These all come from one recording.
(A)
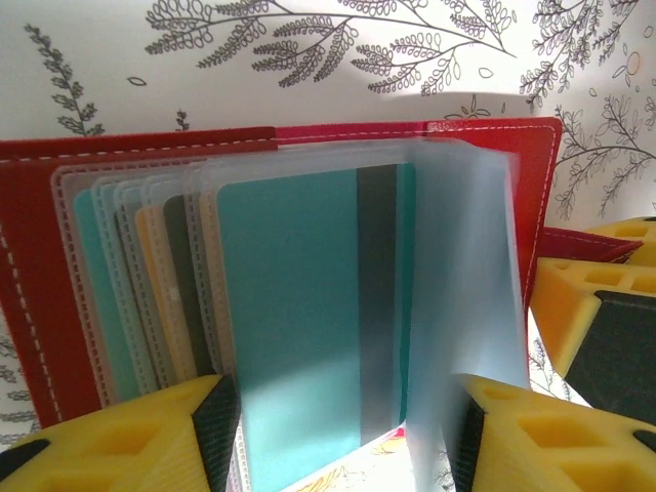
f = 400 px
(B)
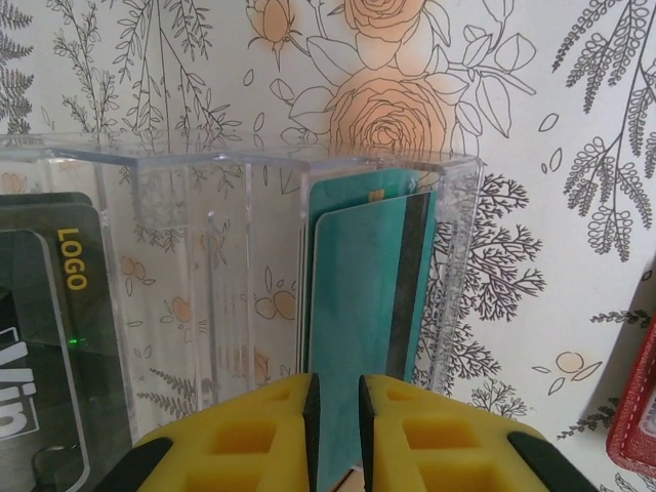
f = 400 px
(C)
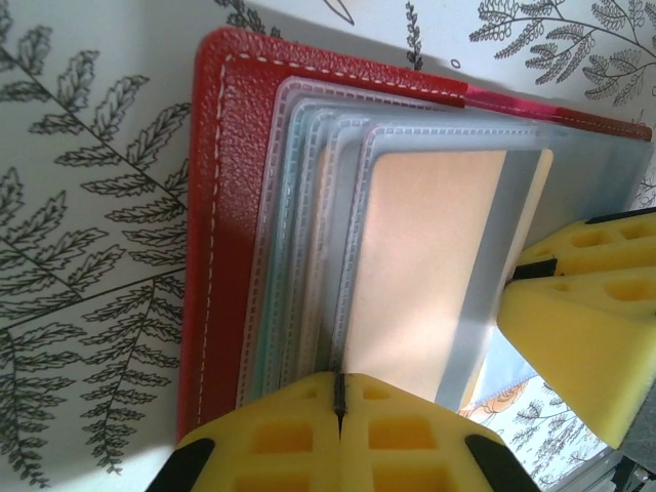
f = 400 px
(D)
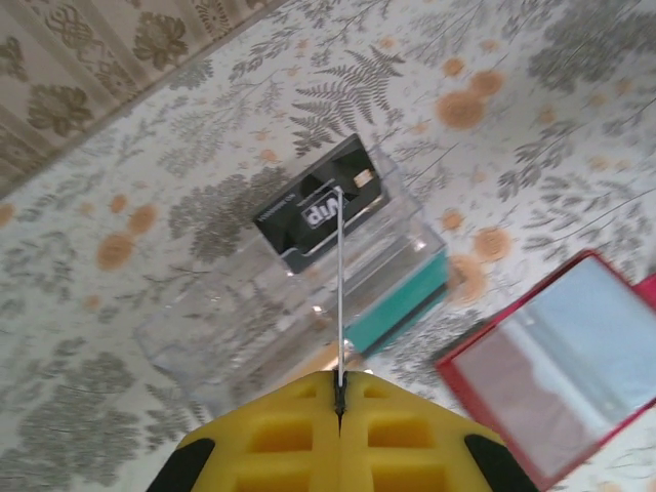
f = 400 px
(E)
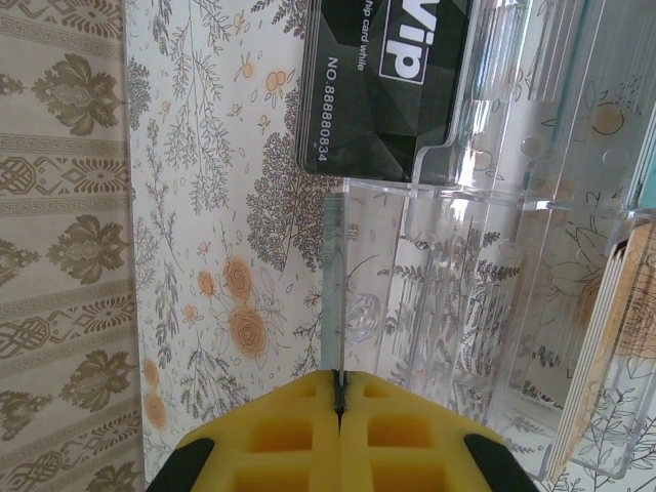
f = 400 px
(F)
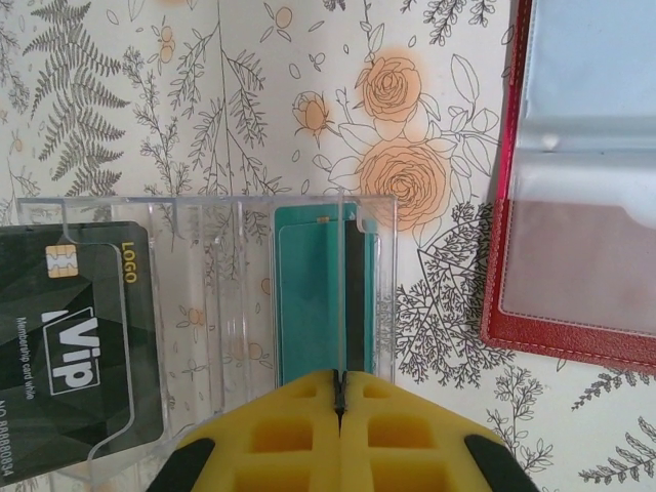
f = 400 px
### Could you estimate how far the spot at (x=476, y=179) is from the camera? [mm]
~161 mm

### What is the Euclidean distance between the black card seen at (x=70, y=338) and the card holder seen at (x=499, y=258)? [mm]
~160 mm

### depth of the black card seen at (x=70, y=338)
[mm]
~140 mm

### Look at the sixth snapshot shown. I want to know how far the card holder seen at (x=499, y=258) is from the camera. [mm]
~153 mm

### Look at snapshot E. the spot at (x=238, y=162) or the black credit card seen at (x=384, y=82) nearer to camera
The black credit card seen at (x=384, y=82)

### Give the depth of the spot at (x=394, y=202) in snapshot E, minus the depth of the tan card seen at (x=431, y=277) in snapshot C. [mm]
127 mm

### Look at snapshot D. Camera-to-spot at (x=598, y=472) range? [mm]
~259 mm

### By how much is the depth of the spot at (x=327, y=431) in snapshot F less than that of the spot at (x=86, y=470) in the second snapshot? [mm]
41 mm

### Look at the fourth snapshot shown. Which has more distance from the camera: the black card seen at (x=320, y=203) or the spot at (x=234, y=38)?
The spot at (x=234, y=38)

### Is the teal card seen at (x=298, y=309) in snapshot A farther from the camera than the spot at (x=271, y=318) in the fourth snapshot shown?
No

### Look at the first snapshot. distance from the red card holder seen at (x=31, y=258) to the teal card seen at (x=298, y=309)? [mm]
~54 mm

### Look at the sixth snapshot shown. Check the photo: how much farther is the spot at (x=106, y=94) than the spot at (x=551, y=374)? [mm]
~88 mm

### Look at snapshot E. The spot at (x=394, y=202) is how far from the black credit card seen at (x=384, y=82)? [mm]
~115 mm

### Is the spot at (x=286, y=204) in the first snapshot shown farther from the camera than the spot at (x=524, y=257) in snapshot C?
No

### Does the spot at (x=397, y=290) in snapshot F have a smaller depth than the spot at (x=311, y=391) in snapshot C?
No

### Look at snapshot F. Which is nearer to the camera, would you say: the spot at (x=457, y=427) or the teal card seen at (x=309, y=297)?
The spot at (x=457, y=427)

